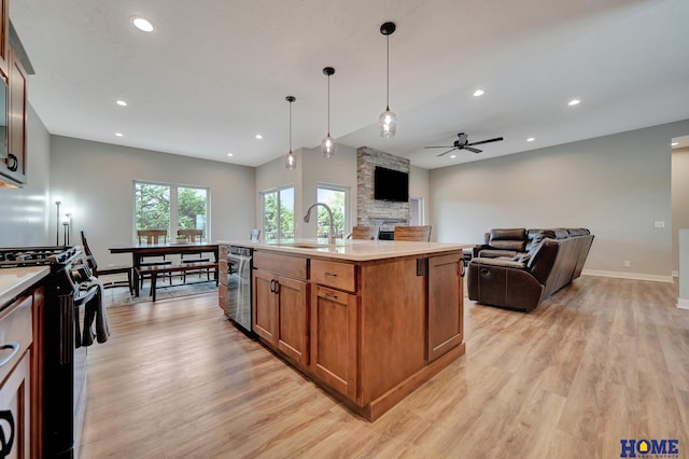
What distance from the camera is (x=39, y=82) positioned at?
304 centimetres

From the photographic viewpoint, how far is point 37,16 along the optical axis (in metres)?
2.08

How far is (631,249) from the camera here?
5414 millimetres

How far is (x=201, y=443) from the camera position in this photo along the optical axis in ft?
4.42

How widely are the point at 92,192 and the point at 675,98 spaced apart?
32.4ft

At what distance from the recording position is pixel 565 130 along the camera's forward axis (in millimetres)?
5359

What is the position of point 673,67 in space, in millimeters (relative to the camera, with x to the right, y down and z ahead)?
(3830, -1887, 3158)

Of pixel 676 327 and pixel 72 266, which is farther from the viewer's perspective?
pixel 676 327

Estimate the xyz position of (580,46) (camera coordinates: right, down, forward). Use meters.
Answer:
(2.38, -1.84, 2.74)

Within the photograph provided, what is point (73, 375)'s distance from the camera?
1.20 meters

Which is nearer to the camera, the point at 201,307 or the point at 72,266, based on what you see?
the point at 72,266

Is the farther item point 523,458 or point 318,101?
point 318,101

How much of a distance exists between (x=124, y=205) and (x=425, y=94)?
6044 millimetres

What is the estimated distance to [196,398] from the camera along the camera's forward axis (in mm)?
1702

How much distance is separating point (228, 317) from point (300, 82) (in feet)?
9.13

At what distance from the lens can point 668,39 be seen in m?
2.66

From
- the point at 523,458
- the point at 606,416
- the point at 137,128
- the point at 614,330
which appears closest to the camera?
the point at 523,458

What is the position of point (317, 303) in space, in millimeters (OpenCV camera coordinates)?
(-175, 469, 1725)

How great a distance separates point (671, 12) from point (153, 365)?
5.15 meters

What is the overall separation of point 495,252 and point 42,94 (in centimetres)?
743

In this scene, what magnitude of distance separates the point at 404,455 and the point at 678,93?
593 centimetres

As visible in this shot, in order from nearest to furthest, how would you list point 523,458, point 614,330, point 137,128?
point 523,458 → point 614,330 → point 137,128

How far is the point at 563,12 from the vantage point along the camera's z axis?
2.09m
